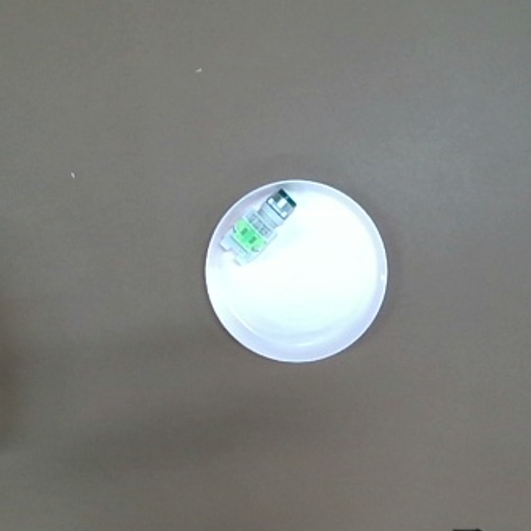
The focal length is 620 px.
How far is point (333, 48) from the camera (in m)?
0.610
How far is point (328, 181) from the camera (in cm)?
62.8
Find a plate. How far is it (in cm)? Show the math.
Pixel: (297, 305)
Endpoints: (205, 271), (387, 271)
Span in the image = 387 - 205 = 182 px
Real span ~ 18.7 cm
Distance from the camera = focal length * real span / span in the image = 620 * 18.7 / 182 = 63.7 cm
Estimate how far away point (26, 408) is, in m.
0.662
